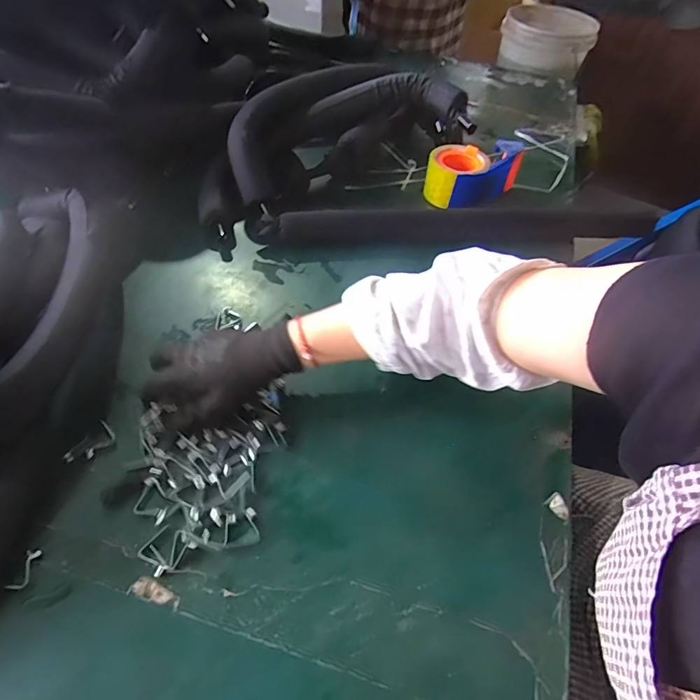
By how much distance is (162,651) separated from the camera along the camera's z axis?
32.6cm

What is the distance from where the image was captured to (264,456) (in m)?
0.421

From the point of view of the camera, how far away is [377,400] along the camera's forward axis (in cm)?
46.8

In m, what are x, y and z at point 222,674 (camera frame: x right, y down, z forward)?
(-0.093, 0.237, 0.319)

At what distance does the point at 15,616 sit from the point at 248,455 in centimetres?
20.7

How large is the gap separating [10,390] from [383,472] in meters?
0.348

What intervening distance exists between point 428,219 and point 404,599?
0.490m

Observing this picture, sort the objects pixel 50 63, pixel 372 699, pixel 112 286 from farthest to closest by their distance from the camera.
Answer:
pixel 50 63 > pixel 112 286 > pixel 372 699

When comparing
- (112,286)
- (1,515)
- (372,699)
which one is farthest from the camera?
(112,286)

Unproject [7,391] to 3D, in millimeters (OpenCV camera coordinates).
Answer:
(-306, 37, 391)

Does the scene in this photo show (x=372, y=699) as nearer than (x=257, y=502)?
Yes

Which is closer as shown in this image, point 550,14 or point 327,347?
point 327,347

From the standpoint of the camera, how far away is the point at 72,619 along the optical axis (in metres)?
0.337

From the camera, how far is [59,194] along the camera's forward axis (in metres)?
0.585

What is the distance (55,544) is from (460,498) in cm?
35.6

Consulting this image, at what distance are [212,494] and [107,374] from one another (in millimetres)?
180

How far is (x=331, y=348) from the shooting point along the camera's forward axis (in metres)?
0.410

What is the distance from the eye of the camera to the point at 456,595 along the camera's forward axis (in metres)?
0.359

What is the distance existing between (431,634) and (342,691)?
0.252ft

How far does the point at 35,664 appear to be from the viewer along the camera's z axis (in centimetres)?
31.9

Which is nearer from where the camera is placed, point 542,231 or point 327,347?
point 327,347

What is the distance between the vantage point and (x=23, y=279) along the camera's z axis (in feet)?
1.531

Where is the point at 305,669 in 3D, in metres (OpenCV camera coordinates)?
(-0.033, 0.236, 0.323)
